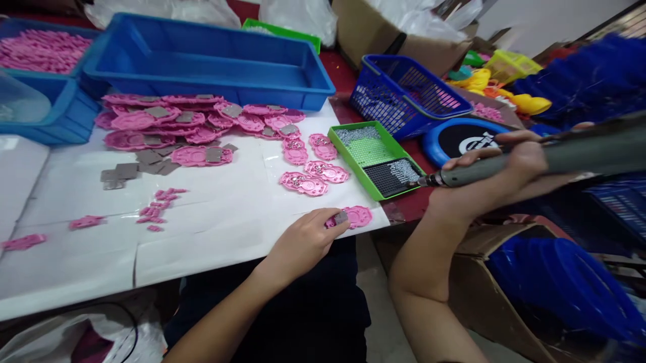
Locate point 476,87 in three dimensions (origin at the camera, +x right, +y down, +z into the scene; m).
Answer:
(0.647, -0.507, 0.644)

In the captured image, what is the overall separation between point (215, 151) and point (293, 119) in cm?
20.7

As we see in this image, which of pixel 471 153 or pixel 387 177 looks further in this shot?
pixel 387 177

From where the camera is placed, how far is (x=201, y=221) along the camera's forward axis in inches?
9.81

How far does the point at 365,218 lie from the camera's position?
0.312 metres

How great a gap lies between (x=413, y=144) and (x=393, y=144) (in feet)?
0.393

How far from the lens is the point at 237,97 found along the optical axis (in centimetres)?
34.0

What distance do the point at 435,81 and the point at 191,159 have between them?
0.601 metres

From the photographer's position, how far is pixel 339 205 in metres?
0.316

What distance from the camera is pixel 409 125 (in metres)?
0.363

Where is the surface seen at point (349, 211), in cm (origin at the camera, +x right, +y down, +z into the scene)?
(6.6, 7.7, 31.2)

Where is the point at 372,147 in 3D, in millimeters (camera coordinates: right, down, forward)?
(141, -115, 400)

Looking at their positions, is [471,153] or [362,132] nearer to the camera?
[471,153]

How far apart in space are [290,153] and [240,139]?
0.368 ft

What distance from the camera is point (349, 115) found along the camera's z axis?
1.504ft

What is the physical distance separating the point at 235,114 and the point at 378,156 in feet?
1.098

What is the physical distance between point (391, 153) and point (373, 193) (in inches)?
6.54

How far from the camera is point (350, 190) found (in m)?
0.336

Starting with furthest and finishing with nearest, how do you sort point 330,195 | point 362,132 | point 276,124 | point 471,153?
point 362,132
point 276,124
point 330,195
point 471,153

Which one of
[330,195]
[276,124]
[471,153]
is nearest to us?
[471,153]

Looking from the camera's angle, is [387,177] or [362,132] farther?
[362,132]

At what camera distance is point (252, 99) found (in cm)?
35.5

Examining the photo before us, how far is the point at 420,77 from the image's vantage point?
1.380 ft
